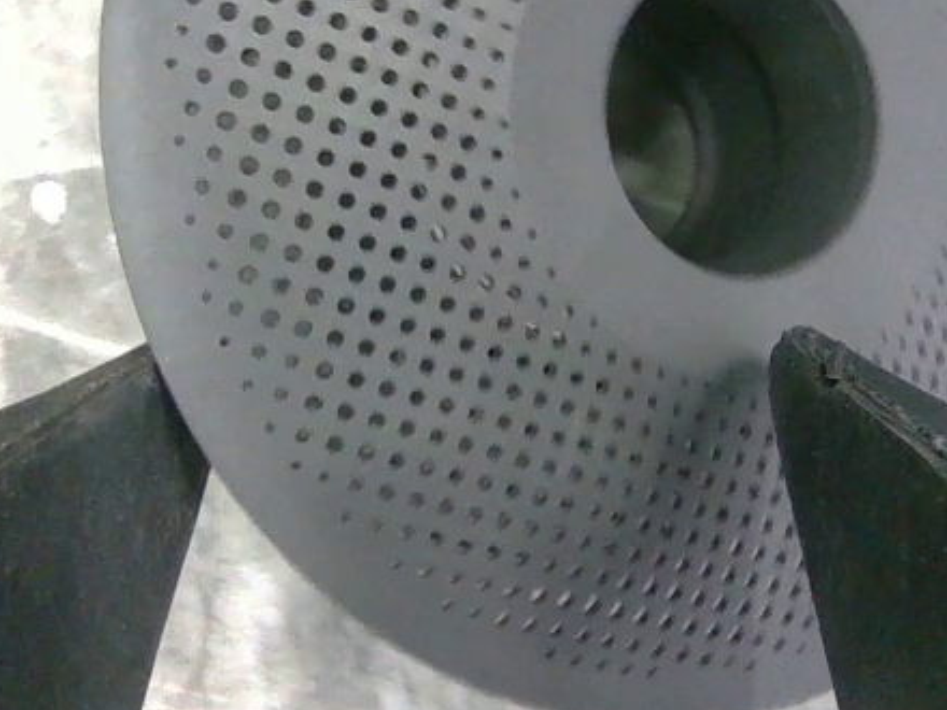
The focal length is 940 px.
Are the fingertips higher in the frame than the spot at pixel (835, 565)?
Yes
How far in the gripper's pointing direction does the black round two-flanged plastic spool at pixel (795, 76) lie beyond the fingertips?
Around 0.045 meters
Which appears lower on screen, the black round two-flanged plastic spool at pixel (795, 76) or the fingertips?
The fingertips
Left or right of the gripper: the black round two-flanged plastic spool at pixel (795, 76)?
Right
